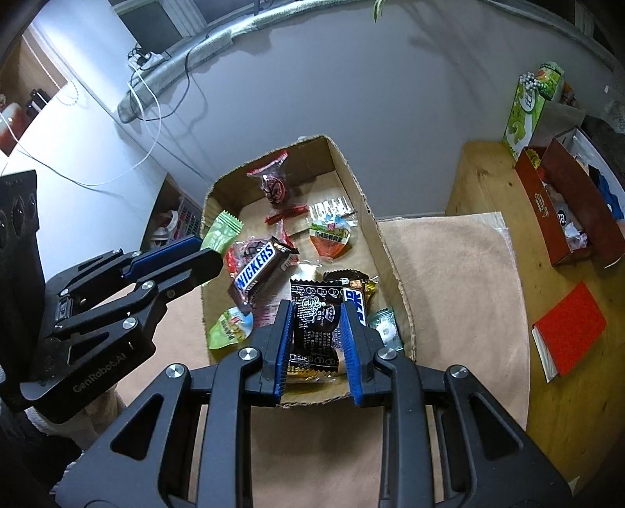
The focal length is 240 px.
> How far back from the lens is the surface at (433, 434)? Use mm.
152
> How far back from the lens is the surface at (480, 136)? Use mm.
523
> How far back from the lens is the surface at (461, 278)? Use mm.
207
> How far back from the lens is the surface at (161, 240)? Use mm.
750
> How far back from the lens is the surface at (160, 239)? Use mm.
751
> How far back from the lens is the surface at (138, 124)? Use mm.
501
